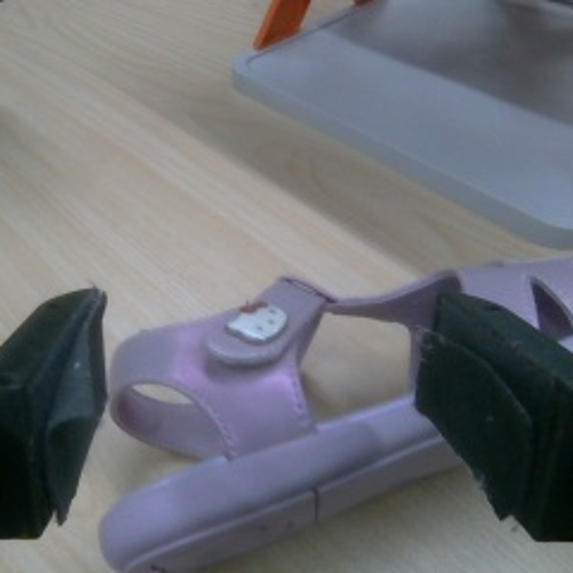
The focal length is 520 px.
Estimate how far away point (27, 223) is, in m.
0.264
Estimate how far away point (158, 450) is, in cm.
18.1
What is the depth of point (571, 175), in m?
0.255
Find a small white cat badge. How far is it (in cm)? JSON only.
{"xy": [254, 325], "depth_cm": 13.4}
